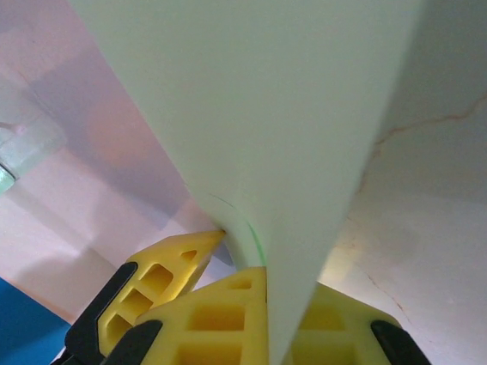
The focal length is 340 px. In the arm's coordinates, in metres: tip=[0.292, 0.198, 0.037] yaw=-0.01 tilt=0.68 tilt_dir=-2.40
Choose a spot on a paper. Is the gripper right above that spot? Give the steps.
Paper: pixel (246, 85)
Where the gripper would land: (307, 215)
Gap right in the picture ≈ -0.020 m
Gap up in the picture ≈ 0.045 m
Picture right, in the arm's axes = (cos(yaw), sin(yaw)) = (cos(-0.01), sin(-0.01)) = (1.000, -0.010)
Picture up, in the arm's axes = (-sin(yaw), cos(yaw)) = (0.010, 1.000)
Move = gap right × picture right + gap up × picture up = -0.020 × (1.000, -0.010) + 0.045 × (0.010, 1.000) = (-0.020, 0.045) m
Goal = tip + move = (0.292, 0.198) + (-0.020, 0.045) = (0.272, 0.243) m
Distance to move = √((-0.020)² + 0.045²) = 0.049 m
Lined up (within 0.02 m)? 0.049 ≥ 0.02, so no
